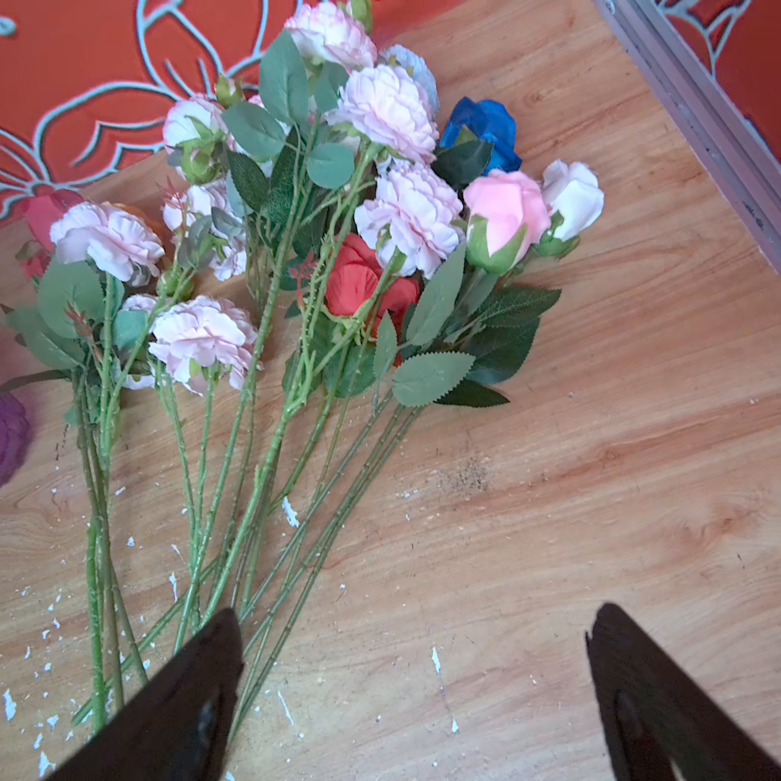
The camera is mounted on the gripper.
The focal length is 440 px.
Query: Looking at this wrist-camera photo, should the end effector go up or down to be pointed right at the blue bloom located at (487, 118)?
A: up B: down
Result: A: up
Query: Distance of the pink bloom located at (205, 332) from the gripper fingertips?
A: 28 cm B: 11 cm C: 17 cm D: 7 cm
Result: A: 28 cm
Query: quick check: the blue bloom located at (487, 118) left or right of the tool tip
A: right B: left
Result: A: right
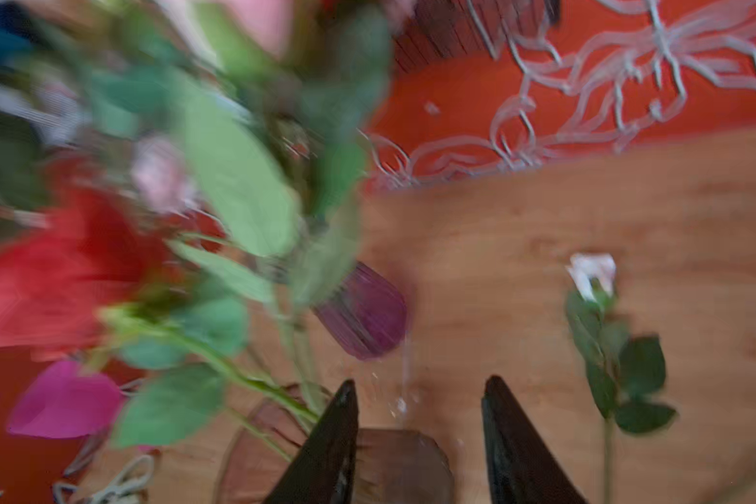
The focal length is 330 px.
Query: Looking at this wrist-camera photo, should the end effector go up or down to be pointed right at the stem located at (260, 434)?
A: down B: up
Result: A: down
Query: Distance of the flower located at (76, 267) from the gripper fingertips?
A: 8 cm B: 15 cm
Result: B: 15 cm
Query: quick check: the stem located at (260, 434) left or right of the tool tip
A: left B: right
Result: A: left
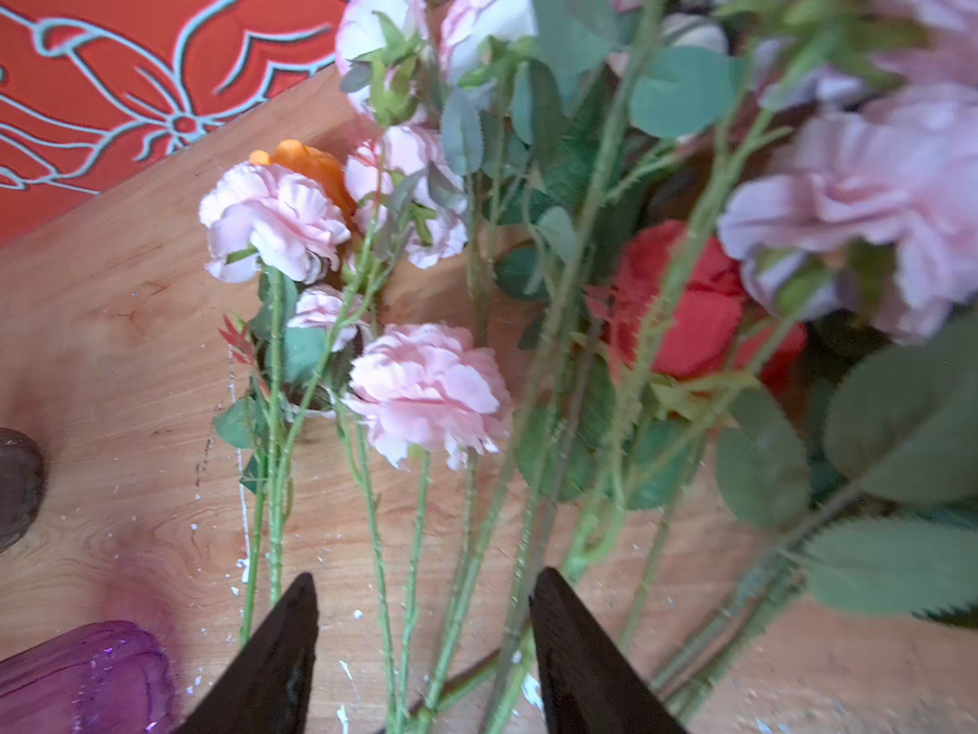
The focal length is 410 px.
Query: Looking at this wrist-camera photo, should the end effector go up or down to be pointed right at the purple vase located at (89, 682)?
A: down B: up
Result: A: down
Query: Distance of the pink bloom located at (427, 396) from the gripper fingertips?
A: 5 cm B: 16 cm C: 9 cm
Result: C: 9 cm
Query: quick check: the purple vase located at (89, 682) left or right of the tool tip
A: right B: left
Result: B: left
